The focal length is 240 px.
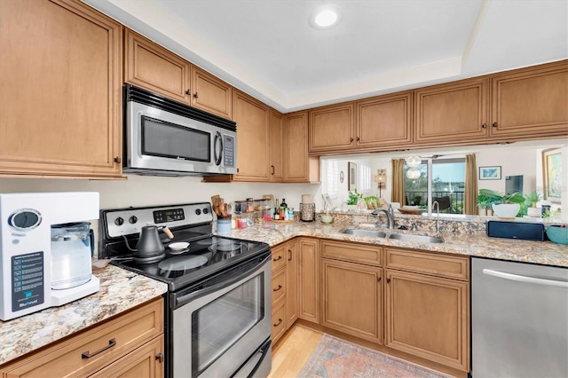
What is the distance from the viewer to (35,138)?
1027 mm

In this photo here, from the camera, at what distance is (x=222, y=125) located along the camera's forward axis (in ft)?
6.32

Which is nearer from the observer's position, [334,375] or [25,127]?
[25,127]

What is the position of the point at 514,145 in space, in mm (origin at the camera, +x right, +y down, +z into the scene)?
(1992, -372, 2090)

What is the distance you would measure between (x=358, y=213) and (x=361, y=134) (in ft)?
2.82

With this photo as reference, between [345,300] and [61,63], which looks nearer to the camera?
[61,63]

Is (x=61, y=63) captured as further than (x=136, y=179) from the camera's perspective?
No

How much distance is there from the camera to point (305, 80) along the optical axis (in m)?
2.34

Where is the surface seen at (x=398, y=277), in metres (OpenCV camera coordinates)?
(0.88, 0.68, 1.87)

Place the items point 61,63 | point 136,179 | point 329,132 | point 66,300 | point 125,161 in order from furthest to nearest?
point 329,132, point 136,179, point 125,161, point 61,63, point 66,300

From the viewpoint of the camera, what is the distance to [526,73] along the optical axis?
178cm

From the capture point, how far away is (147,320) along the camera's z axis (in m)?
1.03

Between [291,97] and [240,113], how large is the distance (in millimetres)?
787

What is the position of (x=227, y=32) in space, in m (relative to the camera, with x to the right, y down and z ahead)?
(-0.38, -1.05, 1.63)

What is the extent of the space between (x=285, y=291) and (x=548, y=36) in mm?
2483

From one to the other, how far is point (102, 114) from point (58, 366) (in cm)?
109

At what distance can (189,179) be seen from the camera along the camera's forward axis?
2.09 meters

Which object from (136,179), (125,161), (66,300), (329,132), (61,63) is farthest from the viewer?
(329,132)

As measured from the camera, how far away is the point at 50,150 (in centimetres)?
107

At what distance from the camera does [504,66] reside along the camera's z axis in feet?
5.87

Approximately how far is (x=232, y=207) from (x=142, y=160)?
3.99 feet

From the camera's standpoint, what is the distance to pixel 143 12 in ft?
4.38

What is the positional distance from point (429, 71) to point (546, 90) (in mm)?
782
